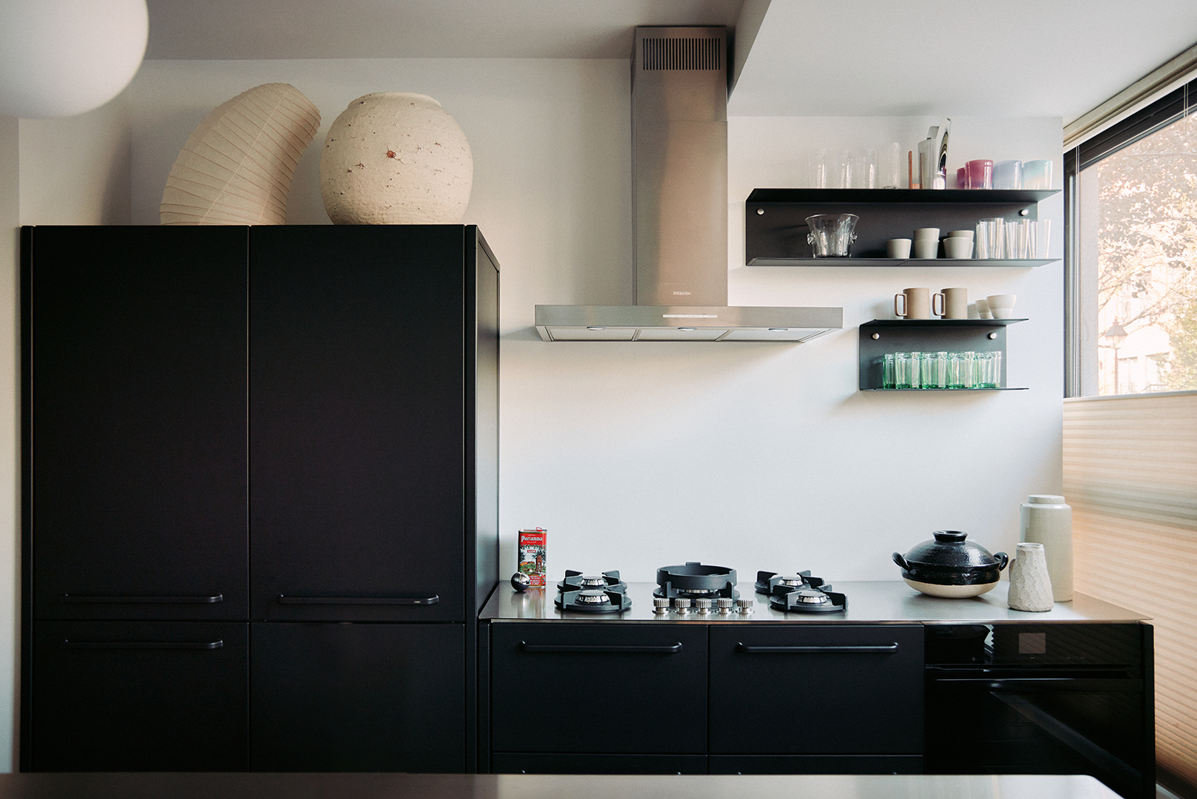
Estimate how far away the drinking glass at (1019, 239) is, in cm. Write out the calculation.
Endpoints: (1021, 218), (1021, 259)
Real size ≈ 13.9 cm
Apparent size = 259 − 218 = 41 px
Focal length ≈ 750 px
Distance = focal length × real size ÷ apparent size = 750 × 13.9 ÷ 41 = 254.3 cm
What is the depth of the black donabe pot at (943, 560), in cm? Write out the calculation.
Endpoints: (892, 558), (1008, 558)
Real size ≈ 36.0 cm
Apparent size = 1008 − 892 = 116 px
Distance = focal length × real size ÷ apparent size = 750 × 36.0 ÷ 116 = 232.8 cm
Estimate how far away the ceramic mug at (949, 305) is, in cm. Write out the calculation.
Endpoints: (931, 303), (967, 303)
Real size ≈ 12.2 cm
Apparent size = 967 − 931 = 36 px
Distance = focal length × real size ÷ apparent size = 750 × 12.2 ÷ 36 = 254.2 cm
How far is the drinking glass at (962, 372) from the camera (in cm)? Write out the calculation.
Endpoints: (961, 352), (961, 388)
Real size ≈ 12.4 cm
Apparent size = 388 − 352 = 36 px
Distance = focal length × real size ÷ apparent size = 750 × 12.4 ÷ 36 = 258.3 cm
